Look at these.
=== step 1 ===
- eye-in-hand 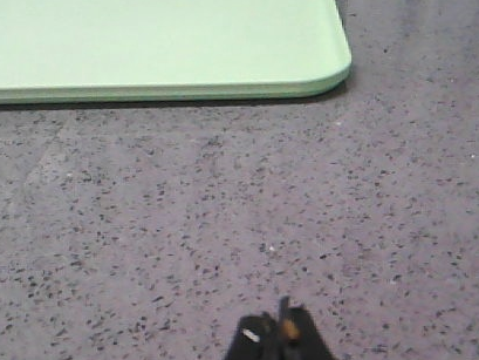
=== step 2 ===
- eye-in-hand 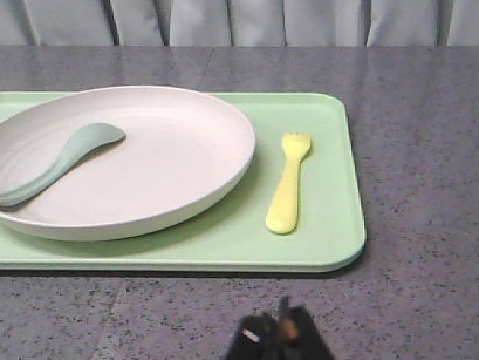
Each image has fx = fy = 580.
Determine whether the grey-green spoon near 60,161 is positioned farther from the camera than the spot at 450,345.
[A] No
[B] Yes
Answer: [B]
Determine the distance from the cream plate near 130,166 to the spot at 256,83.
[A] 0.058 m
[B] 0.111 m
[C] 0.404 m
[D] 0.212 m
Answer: [D]
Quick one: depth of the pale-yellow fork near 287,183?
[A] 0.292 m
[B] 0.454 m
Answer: [B]
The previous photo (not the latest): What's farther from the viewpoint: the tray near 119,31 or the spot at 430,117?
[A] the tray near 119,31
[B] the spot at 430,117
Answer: [A]
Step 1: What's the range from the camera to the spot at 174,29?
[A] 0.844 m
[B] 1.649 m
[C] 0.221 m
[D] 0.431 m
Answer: [D]
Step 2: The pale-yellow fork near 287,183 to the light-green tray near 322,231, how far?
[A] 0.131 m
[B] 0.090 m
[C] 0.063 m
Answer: [C]
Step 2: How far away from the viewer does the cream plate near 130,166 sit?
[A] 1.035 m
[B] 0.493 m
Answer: [B]
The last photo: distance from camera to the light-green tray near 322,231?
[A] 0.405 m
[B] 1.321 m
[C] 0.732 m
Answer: [A]
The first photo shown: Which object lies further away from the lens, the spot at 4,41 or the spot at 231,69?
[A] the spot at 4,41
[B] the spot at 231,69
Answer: [A]
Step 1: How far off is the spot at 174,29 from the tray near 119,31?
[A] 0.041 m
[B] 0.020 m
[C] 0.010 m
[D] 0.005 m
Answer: [A]
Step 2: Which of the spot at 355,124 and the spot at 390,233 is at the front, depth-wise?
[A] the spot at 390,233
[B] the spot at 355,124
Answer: [A]
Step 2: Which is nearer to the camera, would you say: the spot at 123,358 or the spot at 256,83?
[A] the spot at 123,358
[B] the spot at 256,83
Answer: [A]
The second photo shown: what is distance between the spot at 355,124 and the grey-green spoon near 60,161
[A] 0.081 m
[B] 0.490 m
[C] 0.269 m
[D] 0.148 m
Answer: [C]
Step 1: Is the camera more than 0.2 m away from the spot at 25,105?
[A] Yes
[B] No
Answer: [A]
